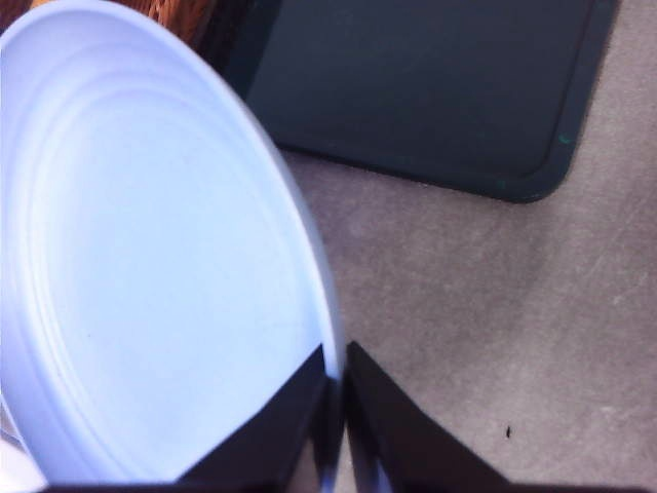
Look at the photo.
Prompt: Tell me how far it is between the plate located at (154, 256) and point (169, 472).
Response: 7.6 cm

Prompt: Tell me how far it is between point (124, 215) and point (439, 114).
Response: 20.4 cm

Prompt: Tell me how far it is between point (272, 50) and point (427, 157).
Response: 14.7 cm

